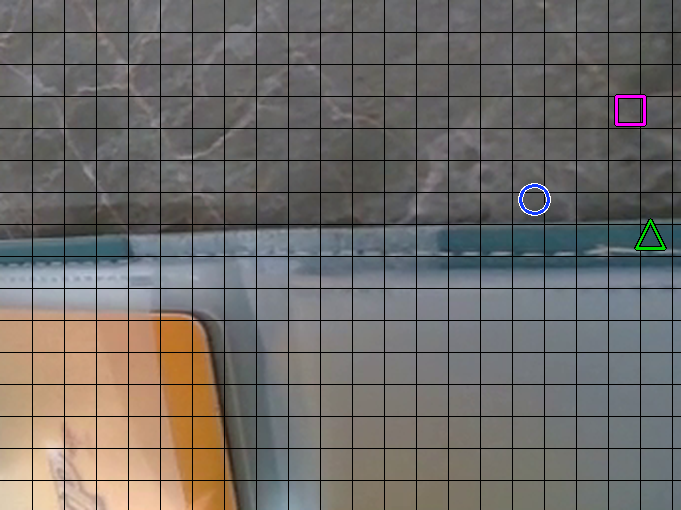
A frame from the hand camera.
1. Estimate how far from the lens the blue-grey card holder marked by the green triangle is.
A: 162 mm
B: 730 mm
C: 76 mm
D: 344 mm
C
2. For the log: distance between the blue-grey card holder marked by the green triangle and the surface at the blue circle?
11 mm.
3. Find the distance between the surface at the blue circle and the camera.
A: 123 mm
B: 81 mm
B
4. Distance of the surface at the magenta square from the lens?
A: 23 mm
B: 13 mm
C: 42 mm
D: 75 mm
D
